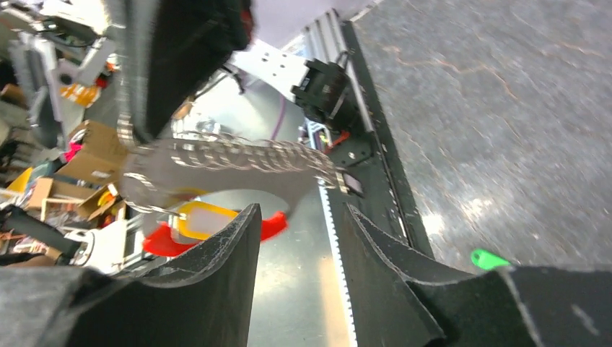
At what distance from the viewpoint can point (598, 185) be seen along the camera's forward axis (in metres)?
0.36

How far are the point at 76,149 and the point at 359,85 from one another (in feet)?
9.17

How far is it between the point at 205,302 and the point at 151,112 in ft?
0.37

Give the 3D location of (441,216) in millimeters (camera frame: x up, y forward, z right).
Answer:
(-61, 452, 199)

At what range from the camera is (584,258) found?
1.150 ft

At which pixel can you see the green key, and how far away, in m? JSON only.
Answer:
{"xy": [489, 258], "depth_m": 0.393}

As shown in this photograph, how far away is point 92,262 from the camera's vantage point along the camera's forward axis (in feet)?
2.70

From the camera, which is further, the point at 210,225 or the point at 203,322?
the point at 210,225

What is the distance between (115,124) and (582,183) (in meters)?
3.79

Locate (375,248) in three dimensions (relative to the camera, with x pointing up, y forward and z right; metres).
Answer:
(-0.022, 0.092, 0.021)

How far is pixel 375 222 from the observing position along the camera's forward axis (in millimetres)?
503

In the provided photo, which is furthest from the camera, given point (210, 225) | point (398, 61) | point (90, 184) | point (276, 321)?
point (90, 184)

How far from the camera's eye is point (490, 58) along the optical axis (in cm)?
48.6

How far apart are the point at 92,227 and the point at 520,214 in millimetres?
3123

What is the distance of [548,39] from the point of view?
0.45 meters

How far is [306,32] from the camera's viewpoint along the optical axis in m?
0.77

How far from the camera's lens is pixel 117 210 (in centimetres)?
259.0

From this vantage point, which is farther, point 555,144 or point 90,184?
point 90,184
